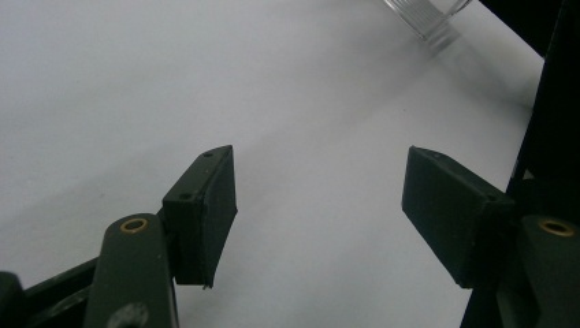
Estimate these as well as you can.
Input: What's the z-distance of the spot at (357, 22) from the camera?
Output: I'd say 29.5 cm.
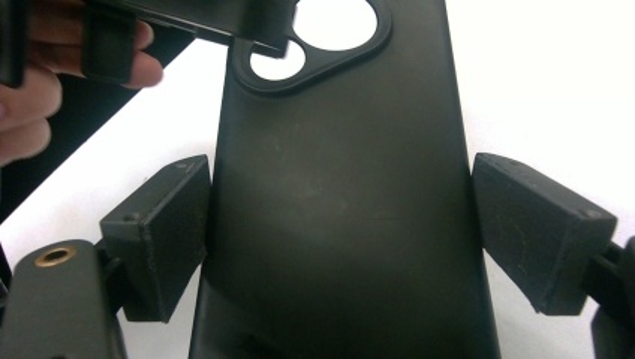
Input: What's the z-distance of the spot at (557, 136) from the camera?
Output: I'd say 16.5 cm.
